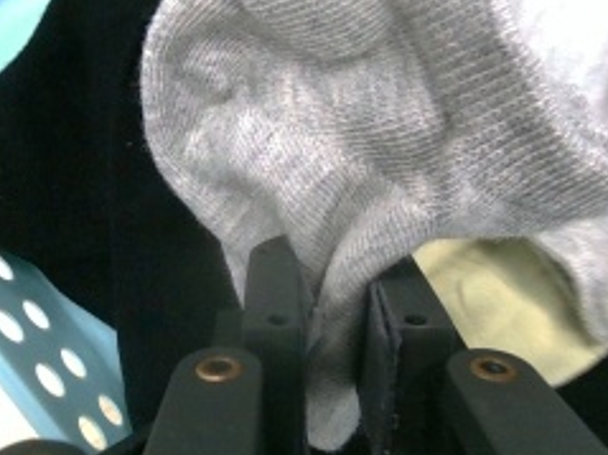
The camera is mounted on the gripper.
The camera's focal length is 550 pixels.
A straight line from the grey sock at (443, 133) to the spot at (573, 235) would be 0.08 meters long.
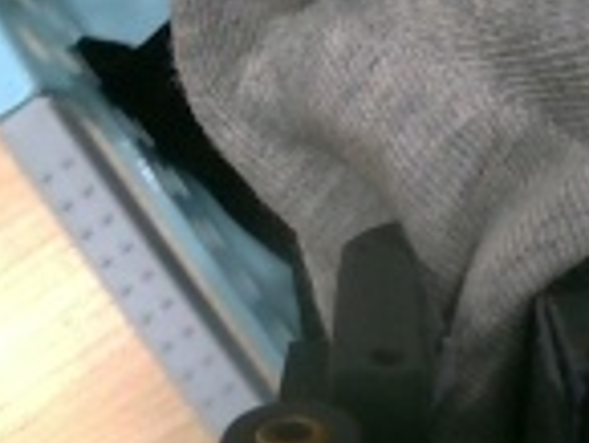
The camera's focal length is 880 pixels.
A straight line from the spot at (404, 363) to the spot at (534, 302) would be 0.02 meters long.
